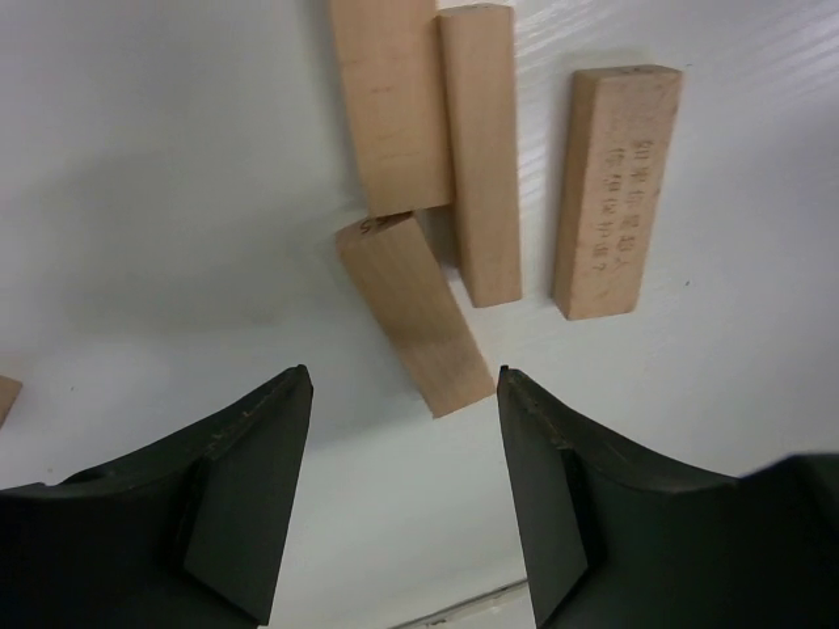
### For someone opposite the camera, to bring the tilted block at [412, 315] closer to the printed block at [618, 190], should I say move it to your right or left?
Left

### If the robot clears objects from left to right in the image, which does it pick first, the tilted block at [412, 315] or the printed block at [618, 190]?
The tilted block

